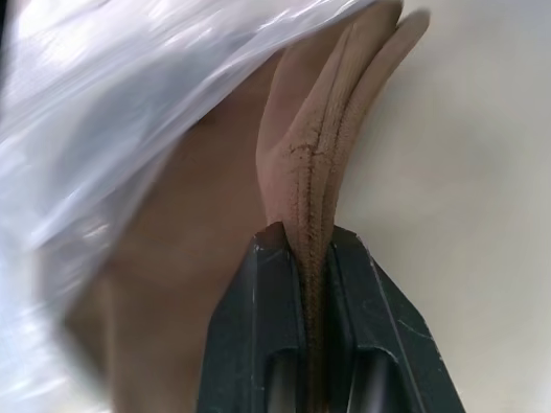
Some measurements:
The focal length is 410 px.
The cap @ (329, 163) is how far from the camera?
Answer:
3.2 inches
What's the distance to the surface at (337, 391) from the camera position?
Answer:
2.6 inches
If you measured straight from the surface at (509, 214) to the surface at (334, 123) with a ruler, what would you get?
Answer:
2.6 inches
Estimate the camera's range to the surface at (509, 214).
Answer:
4.5 inches
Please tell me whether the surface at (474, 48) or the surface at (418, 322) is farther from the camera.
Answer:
The surface at (474, 48)
